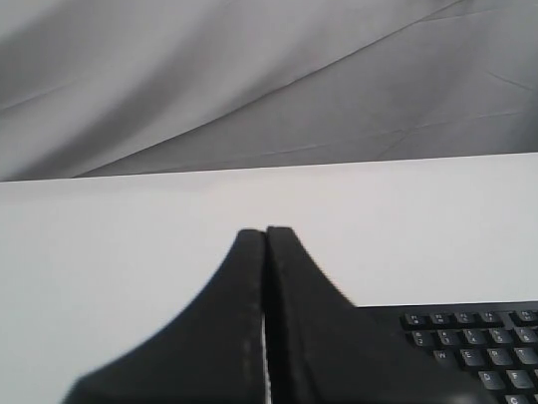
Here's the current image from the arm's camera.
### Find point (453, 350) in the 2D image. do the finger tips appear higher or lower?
Higher

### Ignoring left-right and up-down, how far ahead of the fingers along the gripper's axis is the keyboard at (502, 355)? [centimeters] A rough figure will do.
9 cm

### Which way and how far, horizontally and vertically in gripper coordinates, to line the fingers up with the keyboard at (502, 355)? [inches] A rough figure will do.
Right 4 in and down 4 in

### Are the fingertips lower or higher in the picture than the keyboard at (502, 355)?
Higher

